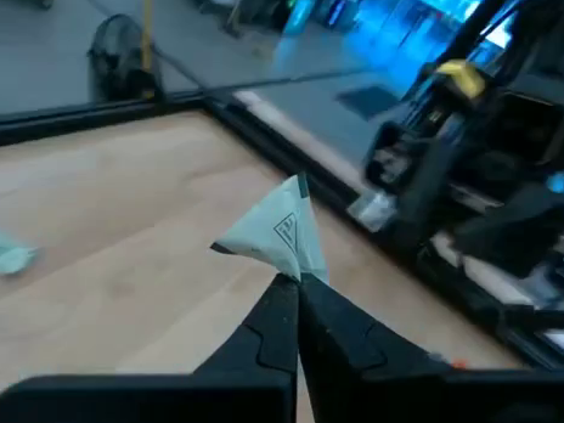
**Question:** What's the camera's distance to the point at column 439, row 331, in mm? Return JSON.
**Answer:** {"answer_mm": 471}

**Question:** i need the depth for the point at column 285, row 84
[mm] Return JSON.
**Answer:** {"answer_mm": 3477}

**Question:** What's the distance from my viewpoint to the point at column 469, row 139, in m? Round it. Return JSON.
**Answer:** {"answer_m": 0.29}

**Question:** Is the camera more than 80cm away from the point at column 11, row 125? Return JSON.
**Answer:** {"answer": false}

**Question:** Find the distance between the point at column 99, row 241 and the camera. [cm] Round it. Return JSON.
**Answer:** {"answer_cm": 34}

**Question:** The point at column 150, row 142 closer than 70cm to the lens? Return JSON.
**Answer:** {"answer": true}

